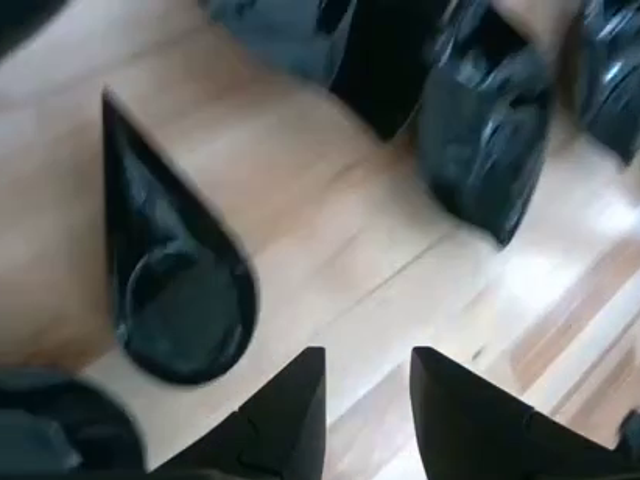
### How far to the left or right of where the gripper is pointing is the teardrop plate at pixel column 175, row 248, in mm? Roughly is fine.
left: 57

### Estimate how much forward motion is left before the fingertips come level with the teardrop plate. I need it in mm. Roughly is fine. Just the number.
56

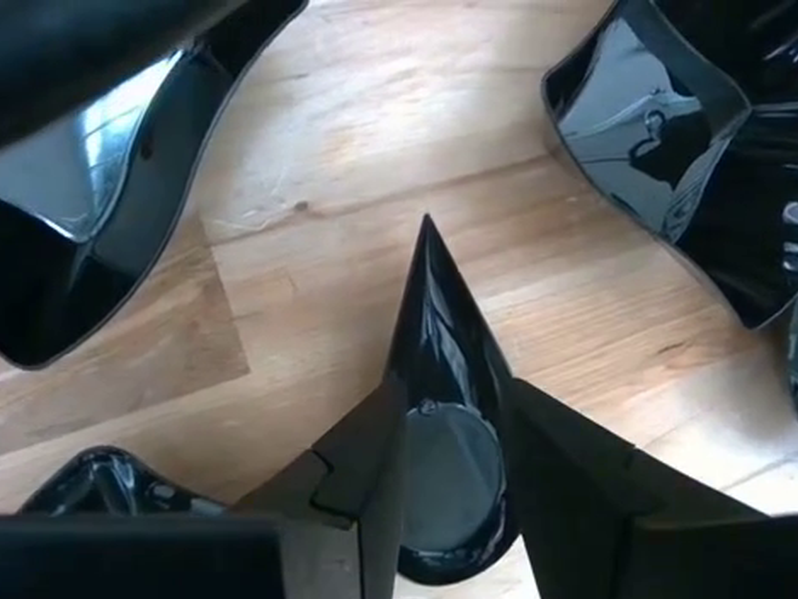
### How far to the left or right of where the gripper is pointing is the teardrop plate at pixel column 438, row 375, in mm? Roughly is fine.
left: 3

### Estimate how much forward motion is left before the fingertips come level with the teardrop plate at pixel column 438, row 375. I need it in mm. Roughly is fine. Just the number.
15

